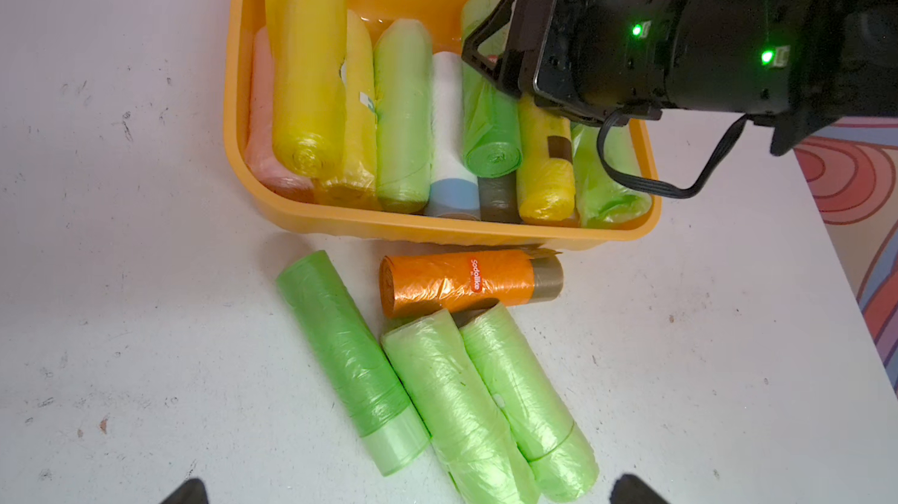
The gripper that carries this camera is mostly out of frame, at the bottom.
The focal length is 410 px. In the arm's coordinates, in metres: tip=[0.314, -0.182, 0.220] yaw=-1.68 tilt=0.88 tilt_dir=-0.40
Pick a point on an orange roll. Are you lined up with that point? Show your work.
Orange roll: at (456, 284)
Going straight down, the gripper lands at: (309, 460)
Gap right in the image ≈ 0.093 m
Gap up in the image ≈ 0.113 m
Image right, in the arm's axes = (cos(yaw), sin(yaw)) = (cos(-1.68), sin(-1.68)) = (-0.109, -0.994)
Image up, in the arm's axes = (-sin(yaw), cos(yaw)) = (0.994, -0.109)
Move = gap right × image right + gap up × image up = 0.093 × (-0.109, -0.994) + 0.113 × (0.994, -0.109) = (0.102, -0.105) m
Target = tip + move = (0.314, -0.182) + (0.102, -0.105) = (0.416, -0.287) m
Distance to move = √(0.102² + (-0.105)²) = 0.146 m
Lined up (within 0.02 m)? 0.146 ≥ 0.02, so no
